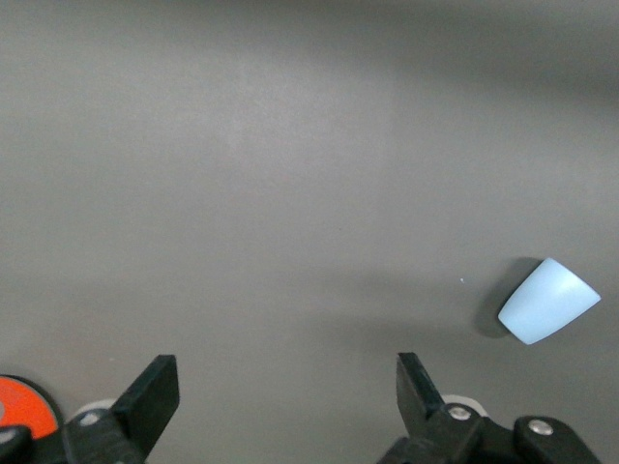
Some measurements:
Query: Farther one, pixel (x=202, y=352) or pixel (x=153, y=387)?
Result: Pixel (x=202, y=352).
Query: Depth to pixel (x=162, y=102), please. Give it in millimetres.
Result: 526 mm.
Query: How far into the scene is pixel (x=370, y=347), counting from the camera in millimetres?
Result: 563 mm.
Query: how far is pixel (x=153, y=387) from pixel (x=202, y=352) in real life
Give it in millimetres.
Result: 482 mm.
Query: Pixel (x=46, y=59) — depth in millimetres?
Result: 525 mm.
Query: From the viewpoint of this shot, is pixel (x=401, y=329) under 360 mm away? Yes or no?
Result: No.
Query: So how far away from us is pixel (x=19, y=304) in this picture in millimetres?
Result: 584 mm.
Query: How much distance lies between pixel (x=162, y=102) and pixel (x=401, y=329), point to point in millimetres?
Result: 476 mm.
